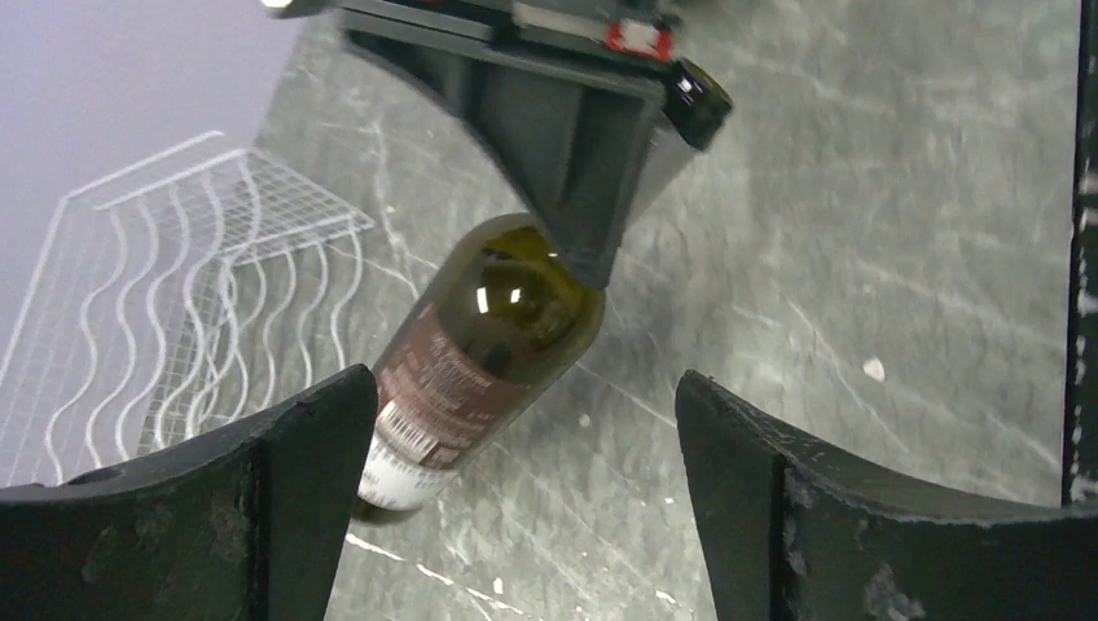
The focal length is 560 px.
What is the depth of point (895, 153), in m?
0.305
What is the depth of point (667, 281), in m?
0.345
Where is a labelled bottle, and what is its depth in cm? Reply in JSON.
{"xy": [497, 330], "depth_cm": 22.0}
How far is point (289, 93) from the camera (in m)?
0.633
